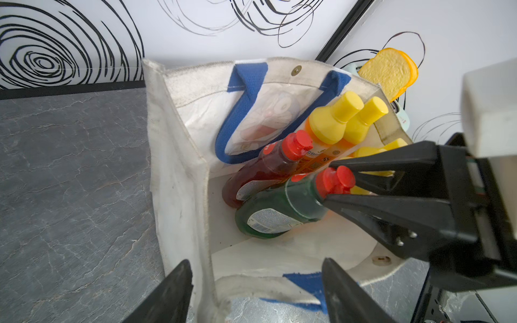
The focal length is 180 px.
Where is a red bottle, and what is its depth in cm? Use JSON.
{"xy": [260, 170], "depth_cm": 24.2}
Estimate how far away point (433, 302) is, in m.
0.460
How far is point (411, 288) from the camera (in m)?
0.463
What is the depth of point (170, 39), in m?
0.374
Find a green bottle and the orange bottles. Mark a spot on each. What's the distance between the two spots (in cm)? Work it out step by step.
Green bottle: pixel (279, 207), depth ~ 21.3 cm
Orange bottles: pixel (332, 123), depth ~ 23.5 cm
Offset in the image plane ~ 12.1 cm
Depth offset = 23.5 - 21.3 = 2.2 cm
Total distance = sqrt(offset in the image plane**2 + depth offset**2) = sqrt(12.1**2 + 2.2**2) = 12.3 cm
